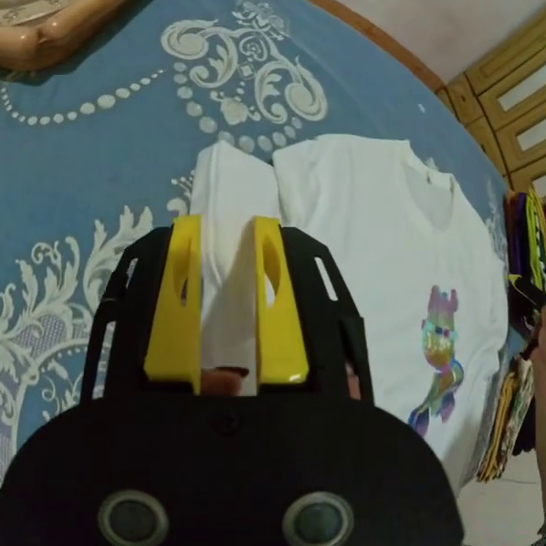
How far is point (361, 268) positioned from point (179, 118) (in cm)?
32.8

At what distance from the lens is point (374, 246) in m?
0.390

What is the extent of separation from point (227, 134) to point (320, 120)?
177mm

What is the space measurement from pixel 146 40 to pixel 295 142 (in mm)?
292

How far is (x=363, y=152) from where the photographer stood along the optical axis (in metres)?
0.396

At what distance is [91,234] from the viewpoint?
0.219 metres

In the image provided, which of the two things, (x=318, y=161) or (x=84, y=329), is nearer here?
(x=84, y=329)

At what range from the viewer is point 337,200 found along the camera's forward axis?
36.1 centimetres

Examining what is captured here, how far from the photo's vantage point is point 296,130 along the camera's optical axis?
354mm

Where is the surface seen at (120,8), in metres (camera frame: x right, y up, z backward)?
(-0.234, 0.429, -0.216)

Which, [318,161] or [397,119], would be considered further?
[397,119]

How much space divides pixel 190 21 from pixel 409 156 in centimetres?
50.4

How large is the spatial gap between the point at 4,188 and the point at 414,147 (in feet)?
2.427

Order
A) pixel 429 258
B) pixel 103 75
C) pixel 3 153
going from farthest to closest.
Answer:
1. pixel 429 258
2. pixel 103 75
3. pixel 3 153

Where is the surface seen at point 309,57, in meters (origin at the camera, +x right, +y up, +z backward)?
(0.094, 0.417, -0.394)

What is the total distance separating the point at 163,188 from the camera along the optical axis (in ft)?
0.848

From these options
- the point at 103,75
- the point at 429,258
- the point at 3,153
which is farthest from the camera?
the point at 429,258

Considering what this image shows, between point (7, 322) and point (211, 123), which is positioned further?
point (211, 123)

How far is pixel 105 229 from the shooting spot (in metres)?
0.226

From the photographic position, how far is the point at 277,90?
348mm

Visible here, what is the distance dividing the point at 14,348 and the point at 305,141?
0.453 m

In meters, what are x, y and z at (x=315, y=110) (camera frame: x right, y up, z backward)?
(0.082, 0.271, -0.378)

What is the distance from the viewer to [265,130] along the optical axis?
12.96 inches
